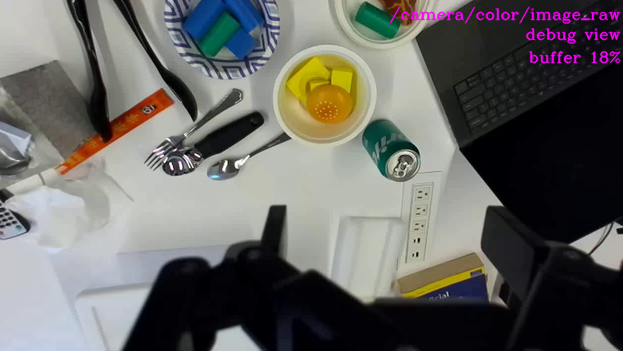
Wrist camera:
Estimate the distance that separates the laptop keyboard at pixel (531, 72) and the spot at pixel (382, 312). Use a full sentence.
The distance from the laptop keyboard at pixel (531, 72) to the spot at pixel (382, 312) is 66.7 cm.

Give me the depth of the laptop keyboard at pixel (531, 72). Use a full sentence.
In this image, the depth of the laptop keyboard at pixel (531, 72) is roughly 61.3 cm.

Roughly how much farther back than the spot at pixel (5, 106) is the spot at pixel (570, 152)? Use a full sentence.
The front-to-back separation from the spot at pixel (5, 106) back to the spot at pixel (570, 152) is 17.5 cm.

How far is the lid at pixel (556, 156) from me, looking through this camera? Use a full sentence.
The lid at pixel (556, 156) is at a depth of 60.7 cm.

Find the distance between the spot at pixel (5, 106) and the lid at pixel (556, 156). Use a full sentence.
A string stretched from the spot at pixel (5, 106) to the lid at pixel (556, 156) would measure 78.8 cm.

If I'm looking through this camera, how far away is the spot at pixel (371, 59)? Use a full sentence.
The spot at pixel (371, 59) has a depth from the camera of 57.9 cm.

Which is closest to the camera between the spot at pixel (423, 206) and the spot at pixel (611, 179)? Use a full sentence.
Comparing the spot at pixel (423, 206) with the spot at pixel (611, 179), the nearer to the camera is the spot at pixel (611, 179).

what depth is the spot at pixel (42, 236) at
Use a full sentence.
The estimated depth of the spot at pixel (42, 236) from the camera is 63.5 cm.

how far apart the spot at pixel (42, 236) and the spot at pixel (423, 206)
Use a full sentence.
The straight-line distance between the spot at pixel (42, 236) and the spot at pixel (423, 206) is 69.6 cm.

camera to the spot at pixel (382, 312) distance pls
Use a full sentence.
The spot at pixel (382, 312) appears at a camera distance of 8.8 cm.

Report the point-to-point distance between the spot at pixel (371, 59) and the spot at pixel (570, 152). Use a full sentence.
As the crow flies, the spot at pixel (371, 59) to the spot at pixel (570, 152) is 36.6 cm.

